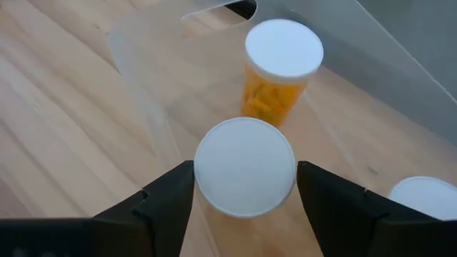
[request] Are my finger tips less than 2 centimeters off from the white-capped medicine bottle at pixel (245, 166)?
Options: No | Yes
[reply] Yes
